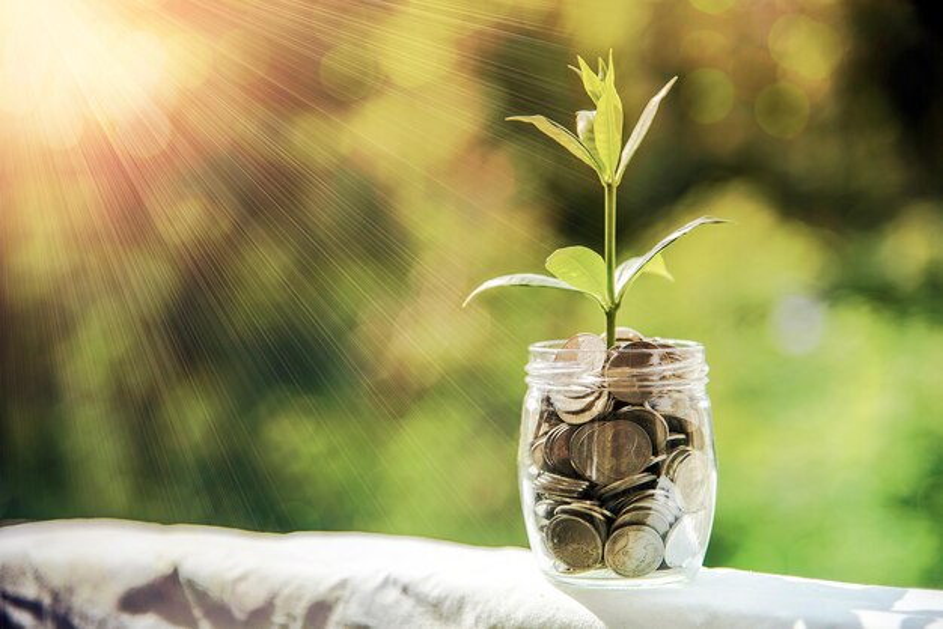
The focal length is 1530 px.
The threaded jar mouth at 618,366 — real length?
about 5.7 cm
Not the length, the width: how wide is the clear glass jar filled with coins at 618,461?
about 6.1 cm
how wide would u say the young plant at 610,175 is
about 7.7 cm
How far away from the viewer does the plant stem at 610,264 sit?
about 49.3 cm
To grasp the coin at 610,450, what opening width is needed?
about 2.5 cm
